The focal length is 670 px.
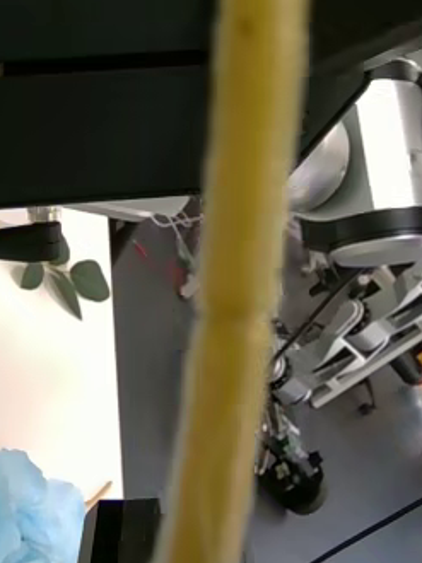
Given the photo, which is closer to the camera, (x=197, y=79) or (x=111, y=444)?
(x=197, y=79)

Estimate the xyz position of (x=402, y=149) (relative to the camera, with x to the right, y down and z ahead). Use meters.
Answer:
(0.124, -0.087, 0.437)

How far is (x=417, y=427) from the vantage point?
15.834 feet

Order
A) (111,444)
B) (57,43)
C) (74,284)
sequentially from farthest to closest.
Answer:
(74,284) → (111,444) → (57,43)

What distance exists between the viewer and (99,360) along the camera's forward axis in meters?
0.680

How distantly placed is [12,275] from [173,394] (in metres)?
1.845

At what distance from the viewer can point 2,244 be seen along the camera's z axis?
0.191m

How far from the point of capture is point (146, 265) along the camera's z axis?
9.559ft

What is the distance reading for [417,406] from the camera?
16.522 feet

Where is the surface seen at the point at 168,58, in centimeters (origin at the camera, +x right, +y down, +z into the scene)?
(-0.6, -3.3, 9.5)

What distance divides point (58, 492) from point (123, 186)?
11.62 inches

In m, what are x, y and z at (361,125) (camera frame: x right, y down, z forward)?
(0.098, -0.102, 0.433)

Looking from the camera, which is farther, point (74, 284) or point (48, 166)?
point (74, 284)

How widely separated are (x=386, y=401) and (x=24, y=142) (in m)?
4.856

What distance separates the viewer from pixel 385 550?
10.280 ft

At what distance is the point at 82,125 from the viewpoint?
3.72 inches

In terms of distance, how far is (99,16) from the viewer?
0.089m

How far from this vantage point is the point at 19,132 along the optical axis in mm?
93

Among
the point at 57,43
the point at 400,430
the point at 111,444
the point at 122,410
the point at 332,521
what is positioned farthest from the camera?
the point at 400,430

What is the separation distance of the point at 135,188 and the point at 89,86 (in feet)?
0.056

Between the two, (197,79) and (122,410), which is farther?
(122,410)

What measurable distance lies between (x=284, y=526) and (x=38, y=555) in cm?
233.3
